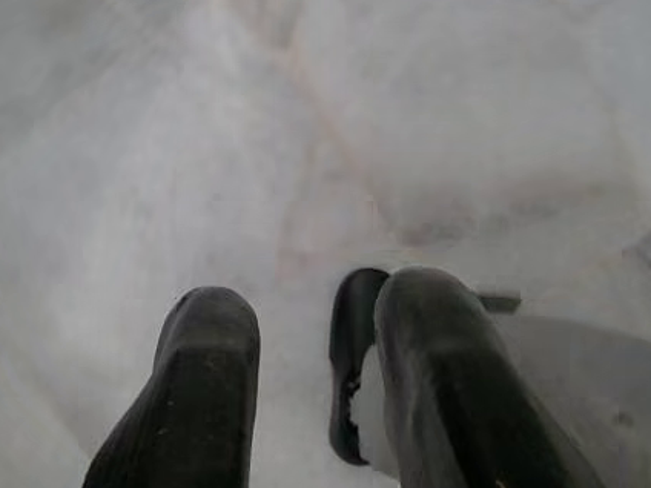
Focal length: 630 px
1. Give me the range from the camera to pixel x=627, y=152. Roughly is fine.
69 centimeters.
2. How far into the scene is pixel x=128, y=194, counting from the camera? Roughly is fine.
63 centimeters.
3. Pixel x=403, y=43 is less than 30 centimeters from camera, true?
No.
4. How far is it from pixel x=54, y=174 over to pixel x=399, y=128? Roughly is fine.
36 centimeters.
